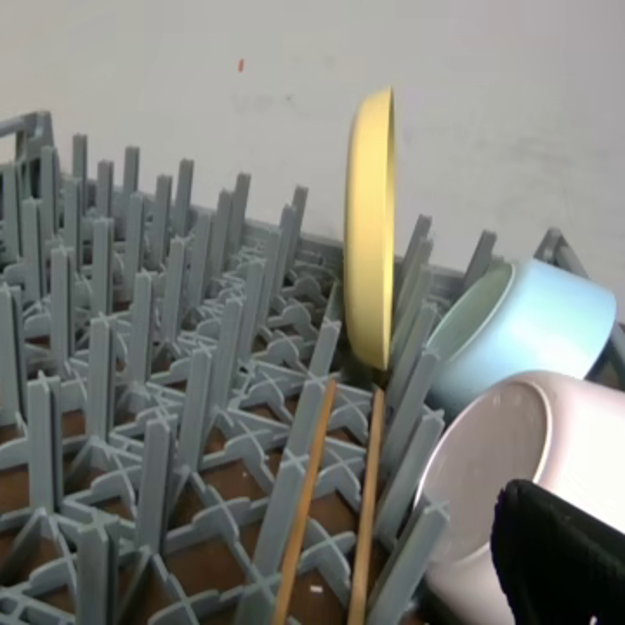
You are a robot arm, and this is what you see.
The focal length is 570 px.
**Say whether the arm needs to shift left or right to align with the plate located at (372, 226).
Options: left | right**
right

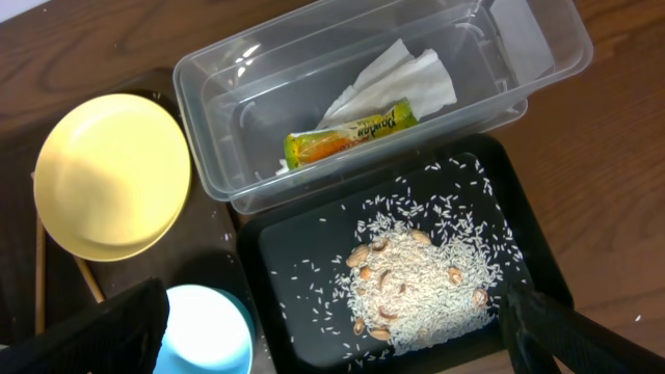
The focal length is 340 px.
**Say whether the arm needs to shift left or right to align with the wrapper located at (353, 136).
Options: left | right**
right

